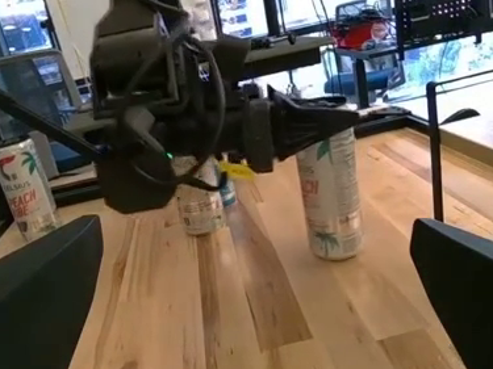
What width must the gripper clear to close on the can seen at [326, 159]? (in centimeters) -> 5.3
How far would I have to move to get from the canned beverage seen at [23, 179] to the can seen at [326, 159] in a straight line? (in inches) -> 16.2
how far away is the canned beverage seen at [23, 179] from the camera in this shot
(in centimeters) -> 57.5
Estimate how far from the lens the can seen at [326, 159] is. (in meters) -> 0.398
